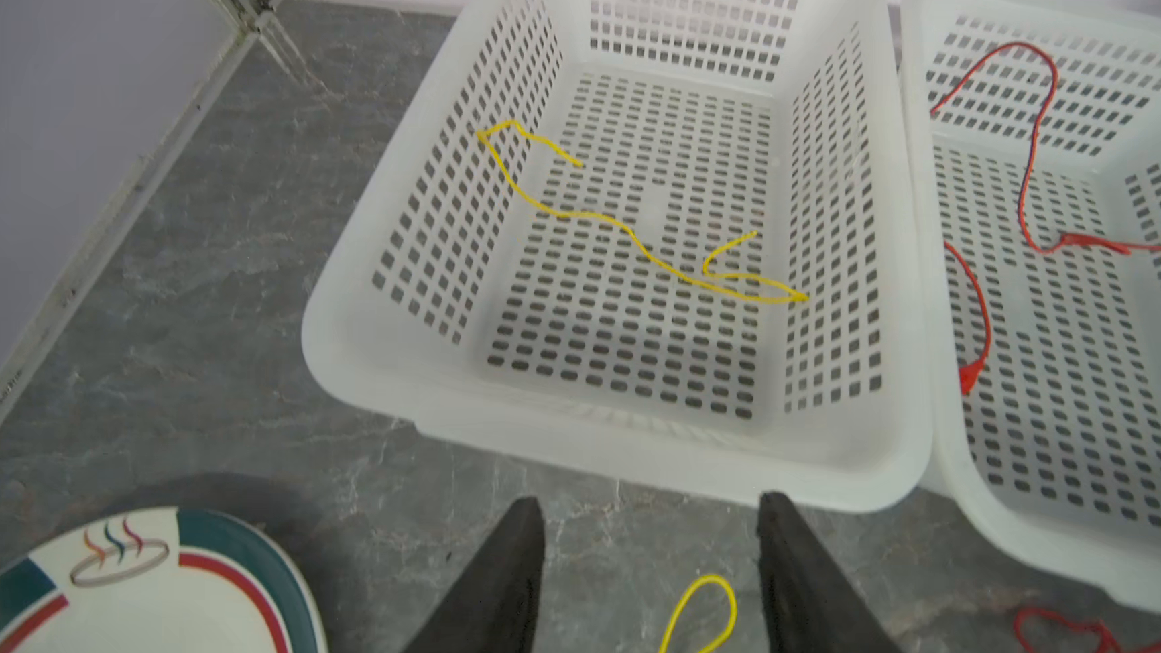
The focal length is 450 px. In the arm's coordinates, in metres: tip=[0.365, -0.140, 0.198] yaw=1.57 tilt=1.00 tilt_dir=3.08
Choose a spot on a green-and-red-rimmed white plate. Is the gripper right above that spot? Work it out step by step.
Green-and-red-rimmed white plate: pixel (161, 589)
Spot straight below the gripper: (610, 542)
Gap right in the image ≈ -0.222 m
Gap up in the image ≈ -0.016 m
Image right, in the arm's axes = (cos(yaw), sin(yaw)) = (cos(1.57), sin(1.57)) = (0.001, 1.000)
Image up, in the arm's axes = (-sin(yaw), cos(yaw)) = (-1.000, 0.001)
Move = gap right * image right + gap up * image up = -0.222 * (0.001, 1.000) + (-0.016) * (-1.000, 0.001) = (0.016, -0.222) m
Target = tip + move = (0.365, -0.140) + (0.016, -0.222) = (0.381, -0.362) m
Distance to move = sqrt(0.016^2 + (-0.222)^2) = 0.223 m
Lined up (within 0.02 m)? 0.223 >= 0.02, so no
